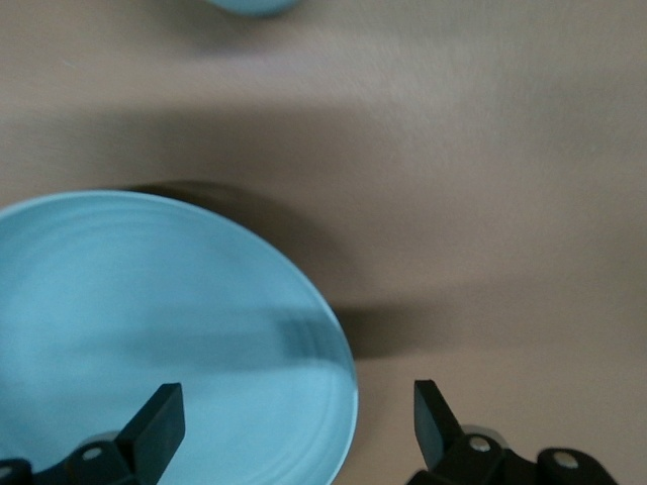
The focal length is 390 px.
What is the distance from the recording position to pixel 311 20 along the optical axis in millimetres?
156

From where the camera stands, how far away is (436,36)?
159 mm

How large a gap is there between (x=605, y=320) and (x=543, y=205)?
7.5 cm

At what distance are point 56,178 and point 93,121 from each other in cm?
3.2

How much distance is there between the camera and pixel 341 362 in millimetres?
195

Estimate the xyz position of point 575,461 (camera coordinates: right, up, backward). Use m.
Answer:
(0.060, -0.052, -0.093)

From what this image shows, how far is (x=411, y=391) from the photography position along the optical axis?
21.2cm

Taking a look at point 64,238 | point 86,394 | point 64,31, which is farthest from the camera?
point 86,394

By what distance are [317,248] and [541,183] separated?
107 millimetres

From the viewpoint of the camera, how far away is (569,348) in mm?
206

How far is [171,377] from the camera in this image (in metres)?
0.203

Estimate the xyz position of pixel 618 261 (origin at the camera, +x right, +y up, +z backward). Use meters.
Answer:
(0.144, -0.008, -0.191)

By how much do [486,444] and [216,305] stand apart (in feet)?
0.434

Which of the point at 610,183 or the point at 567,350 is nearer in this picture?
the point at 610,183

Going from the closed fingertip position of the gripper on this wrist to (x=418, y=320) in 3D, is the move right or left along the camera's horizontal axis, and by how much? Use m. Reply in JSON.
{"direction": "right", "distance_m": 0.058}

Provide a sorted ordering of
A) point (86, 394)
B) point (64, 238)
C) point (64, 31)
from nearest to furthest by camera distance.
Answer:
point (64, 31) → point (64, 238) → point (86, 394)

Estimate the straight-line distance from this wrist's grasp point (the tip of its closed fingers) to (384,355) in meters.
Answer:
0.058

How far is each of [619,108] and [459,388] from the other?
0.155 metres

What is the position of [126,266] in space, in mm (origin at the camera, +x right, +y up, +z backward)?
(-94, -10, -183)

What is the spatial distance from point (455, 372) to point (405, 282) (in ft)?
0.199

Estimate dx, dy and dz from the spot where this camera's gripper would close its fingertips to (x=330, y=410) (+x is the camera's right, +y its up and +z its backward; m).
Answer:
(0.013, -0.027, -0.039)

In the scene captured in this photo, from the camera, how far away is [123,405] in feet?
0.682

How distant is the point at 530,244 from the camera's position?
0.187 meters

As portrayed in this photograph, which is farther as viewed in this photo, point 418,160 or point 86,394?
point 86,394

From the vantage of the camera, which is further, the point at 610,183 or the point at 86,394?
the point at 86,394

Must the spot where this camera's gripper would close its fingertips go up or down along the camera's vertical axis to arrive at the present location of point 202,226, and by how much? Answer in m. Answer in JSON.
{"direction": "up", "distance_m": 0.068}

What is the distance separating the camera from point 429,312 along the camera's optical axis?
7.79 inches
